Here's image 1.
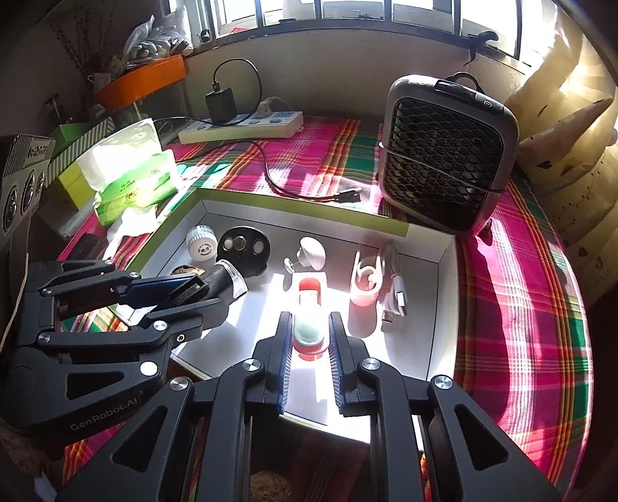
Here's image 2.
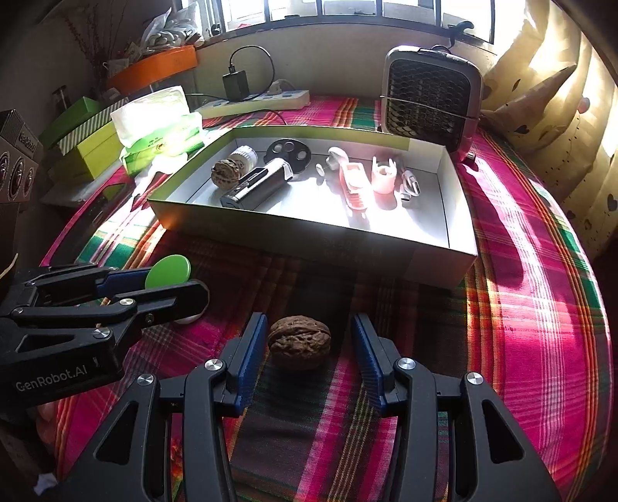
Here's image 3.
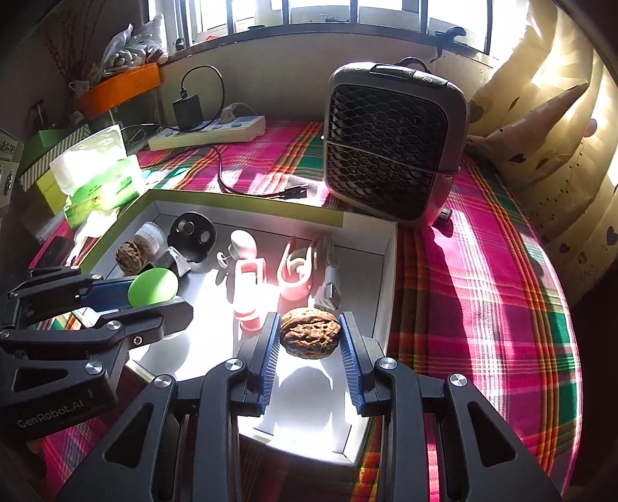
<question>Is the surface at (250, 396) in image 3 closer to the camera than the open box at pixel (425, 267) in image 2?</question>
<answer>Yes</answer>
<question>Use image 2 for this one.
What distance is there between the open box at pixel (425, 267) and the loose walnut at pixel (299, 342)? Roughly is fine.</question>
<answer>3 inches</answer>
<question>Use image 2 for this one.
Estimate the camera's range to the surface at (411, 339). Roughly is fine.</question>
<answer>5 inches</answer>
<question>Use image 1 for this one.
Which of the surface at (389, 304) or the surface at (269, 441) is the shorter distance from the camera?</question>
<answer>The surface at (269, 441)</answer>
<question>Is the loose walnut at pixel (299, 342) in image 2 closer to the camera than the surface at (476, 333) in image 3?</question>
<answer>Yes</answer>
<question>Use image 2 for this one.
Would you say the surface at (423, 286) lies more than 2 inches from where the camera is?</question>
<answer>Yes</answer>
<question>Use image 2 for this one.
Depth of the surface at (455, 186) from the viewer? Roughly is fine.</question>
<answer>6 inches</answer>
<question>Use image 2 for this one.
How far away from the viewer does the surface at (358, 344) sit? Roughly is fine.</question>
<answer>4 inches</answer>
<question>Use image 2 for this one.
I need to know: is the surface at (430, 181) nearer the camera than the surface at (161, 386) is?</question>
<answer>No</answer>
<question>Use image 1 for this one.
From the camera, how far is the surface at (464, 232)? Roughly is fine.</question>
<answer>7 inches</answer>
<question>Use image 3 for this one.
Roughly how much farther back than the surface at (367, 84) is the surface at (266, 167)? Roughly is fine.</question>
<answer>6 inches</answer>
